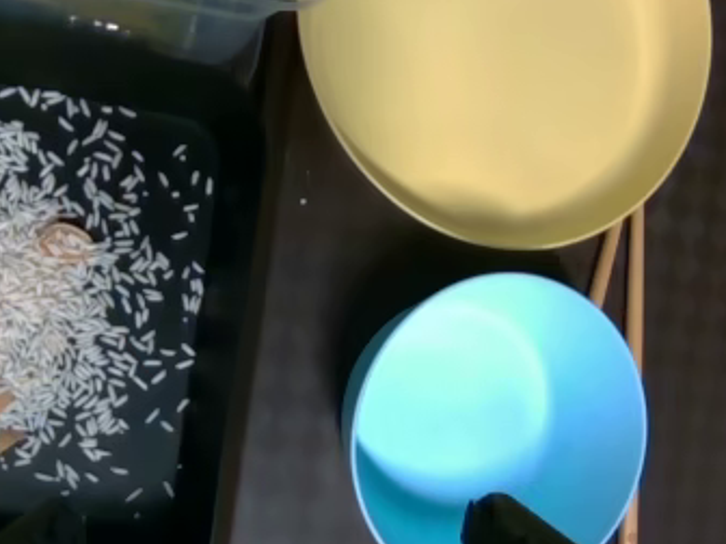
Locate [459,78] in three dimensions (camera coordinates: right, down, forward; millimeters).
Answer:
(39, -81, 303)

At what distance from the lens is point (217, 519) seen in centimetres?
23.7

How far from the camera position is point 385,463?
0.962 ft

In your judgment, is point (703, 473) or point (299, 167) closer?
point (299, 167)

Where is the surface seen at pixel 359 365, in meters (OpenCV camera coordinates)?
(-0.002, 0.037, 0.276)

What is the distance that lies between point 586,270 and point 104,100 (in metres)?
0.218

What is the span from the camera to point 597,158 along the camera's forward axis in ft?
1.059

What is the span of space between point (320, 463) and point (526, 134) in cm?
16.4

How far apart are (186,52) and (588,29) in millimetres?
180

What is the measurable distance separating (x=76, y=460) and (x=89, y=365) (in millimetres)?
36

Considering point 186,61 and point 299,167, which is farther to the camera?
point 299,167

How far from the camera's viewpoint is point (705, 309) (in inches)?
13.82

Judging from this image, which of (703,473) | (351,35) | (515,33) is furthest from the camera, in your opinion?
(703,473)

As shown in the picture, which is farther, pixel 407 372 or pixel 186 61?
pixel 407 372

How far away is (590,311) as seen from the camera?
27.8cm

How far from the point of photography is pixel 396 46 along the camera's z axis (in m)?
0.292

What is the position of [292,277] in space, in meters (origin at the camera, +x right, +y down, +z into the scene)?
(-0.029, 0.002, 0.280)

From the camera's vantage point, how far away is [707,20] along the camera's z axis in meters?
0.320

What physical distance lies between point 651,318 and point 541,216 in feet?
0.250

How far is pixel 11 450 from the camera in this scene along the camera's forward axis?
0.243m

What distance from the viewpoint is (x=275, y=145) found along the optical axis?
0.906 feet

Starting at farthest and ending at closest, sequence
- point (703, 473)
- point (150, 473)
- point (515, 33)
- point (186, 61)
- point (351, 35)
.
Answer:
point (703, 473) > point (515, 33) > point (351, 35) > point (150, 473) > point (186, 61)

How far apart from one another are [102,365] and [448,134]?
16.9 cm
